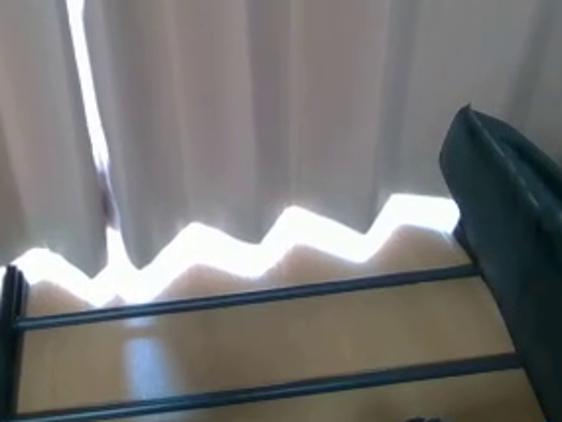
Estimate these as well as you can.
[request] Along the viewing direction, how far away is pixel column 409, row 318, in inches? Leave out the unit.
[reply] 39.0
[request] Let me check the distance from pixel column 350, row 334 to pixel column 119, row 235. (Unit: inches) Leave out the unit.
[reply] 14.7
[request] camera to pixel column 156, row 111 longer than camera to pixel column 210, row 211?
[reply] no
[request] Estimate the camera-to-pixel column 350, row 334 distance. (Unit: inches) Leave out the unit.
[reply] 38.0
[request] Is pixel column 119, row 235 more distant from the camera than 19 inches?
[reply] yes
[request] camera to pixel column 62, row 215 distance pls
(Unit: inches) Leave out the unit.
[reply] 36.8
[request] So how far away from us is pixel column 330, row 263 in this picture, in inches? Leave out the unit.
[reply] 41.7
